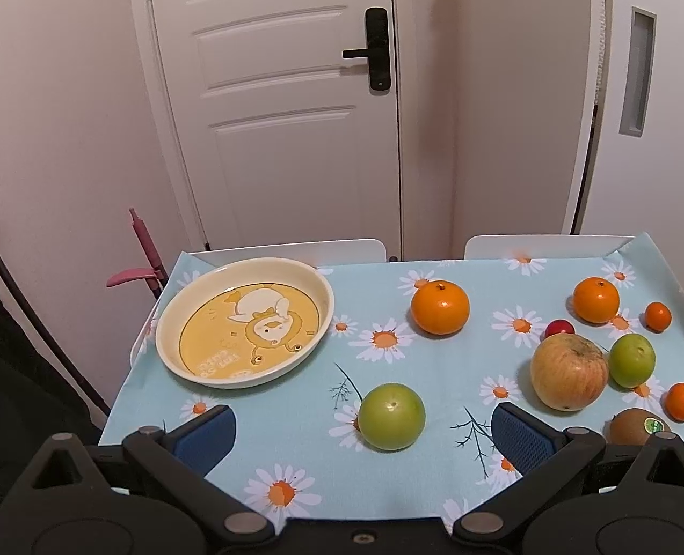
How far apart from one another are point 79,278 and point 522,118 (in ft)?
3.471

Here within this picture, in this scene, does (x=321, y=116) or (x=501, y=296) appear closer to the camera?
(x=501, y=296)

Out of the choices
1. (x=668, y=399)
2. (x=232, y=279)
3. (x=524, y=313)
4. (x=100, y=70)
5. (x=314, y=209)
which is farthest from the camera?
(x=314, y=209)

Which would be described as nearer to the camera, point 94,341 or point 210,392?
point 210,392

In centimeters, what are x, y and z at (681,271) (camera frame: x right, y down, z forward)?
(67.2, -3.2, 58.8)

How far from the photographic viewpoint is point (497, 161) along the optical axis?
0.856 m

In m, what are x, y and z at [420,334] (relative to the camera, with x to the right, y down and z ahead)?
(0.082, 0.060, 0.413)

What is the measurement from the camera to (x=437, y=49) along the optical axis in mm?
1078

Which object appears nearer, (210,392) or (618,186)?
(210,392)

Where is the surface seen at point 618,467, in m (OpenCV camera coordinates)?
(0.069, 0.046, 0.074)

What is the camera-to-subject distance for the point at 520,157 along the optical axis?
0.707 metres

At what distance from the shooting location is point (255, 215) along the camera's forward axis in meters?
1.454

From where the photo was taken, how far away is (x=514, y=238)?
1.605 ft

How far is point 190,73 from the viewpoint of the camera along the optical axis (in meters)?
1.137

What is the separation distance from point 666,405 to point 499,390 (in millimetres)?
184

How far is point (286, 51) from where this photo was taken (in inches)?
43.45

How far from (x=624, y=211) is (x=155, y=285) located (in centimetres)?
81.4

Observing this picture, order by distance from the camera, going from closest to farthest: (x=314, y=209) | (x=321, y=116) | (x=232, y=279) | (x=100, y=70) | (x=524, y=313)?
(x=524, y=313) < (x=232, y=279) < (x=100, y=70) < (x=321, y=116) < (x=314, y=209)

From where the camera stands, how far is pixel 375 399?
11.65 inches

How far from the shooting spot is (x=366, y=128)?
1.250 meters

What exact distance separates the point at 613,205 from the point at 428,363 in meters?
0.424

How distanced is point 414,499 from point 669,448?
241 millimetres

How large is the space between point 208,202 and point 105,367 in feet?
2.375
